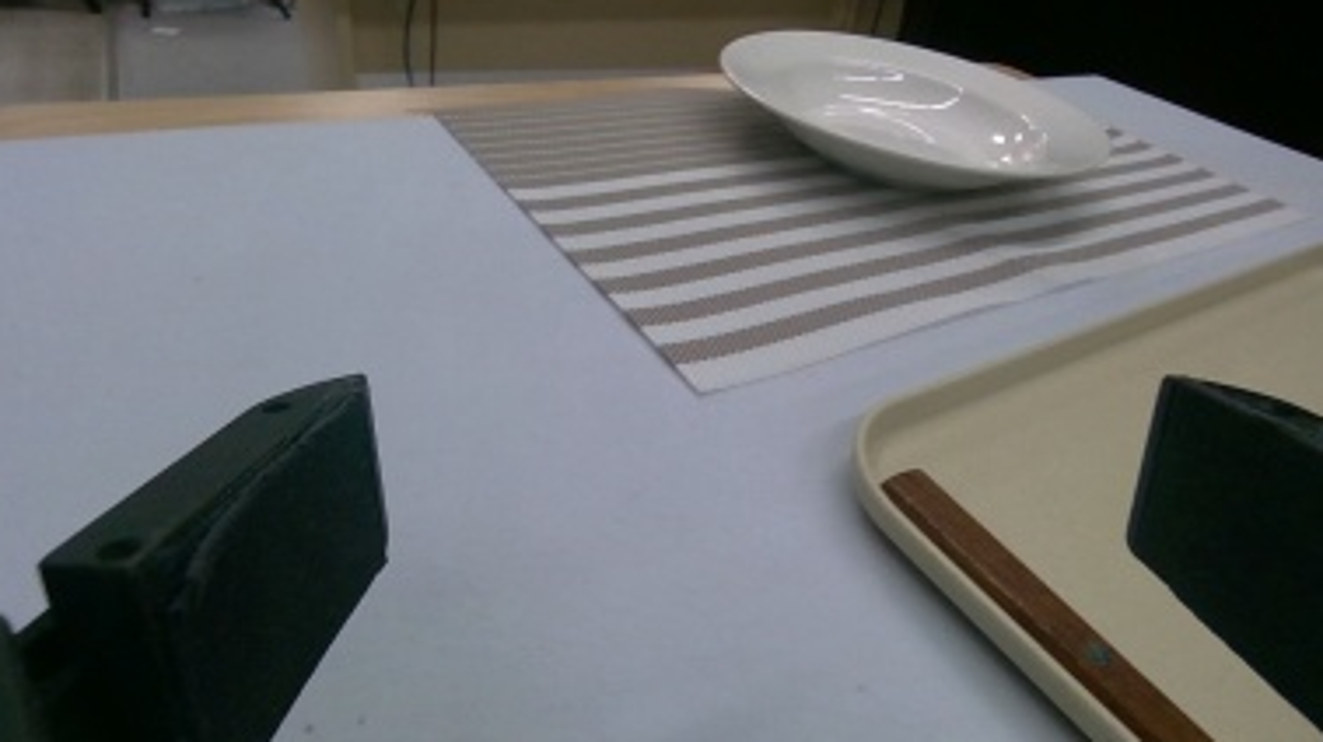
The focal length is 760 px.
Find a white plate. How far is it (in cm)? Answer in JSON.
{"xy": [918, 117], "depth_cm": 46.8}
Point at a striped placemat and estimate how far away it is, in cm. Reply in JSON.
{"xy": [771, 260], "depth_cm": 31.5}
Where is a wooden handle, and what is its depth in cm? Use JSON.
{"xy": [1002, 575], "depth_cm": 17.7}
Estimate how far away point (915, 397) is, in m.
0.231
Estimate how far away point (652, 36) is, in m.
1.695
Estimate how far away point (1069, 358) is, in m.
0.274
